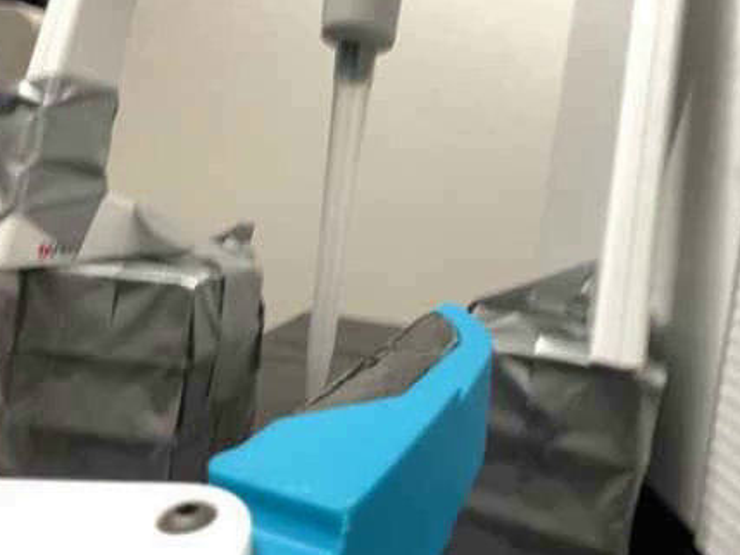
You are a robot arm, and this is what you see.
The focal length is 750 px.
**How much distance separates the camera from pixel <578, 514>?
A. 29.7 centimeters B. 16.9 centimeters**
A. 29.7 centimeters

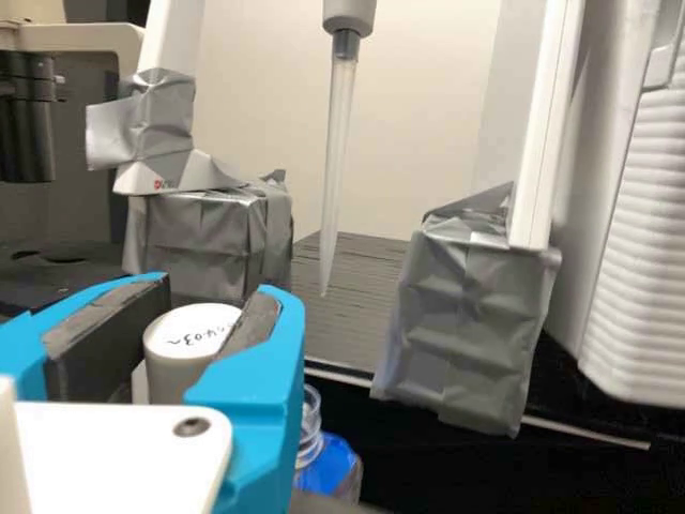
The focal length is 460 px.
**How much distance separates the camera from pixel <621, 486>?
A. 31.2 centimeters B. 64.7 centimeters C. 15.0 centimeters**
A. 31.2 centimeters

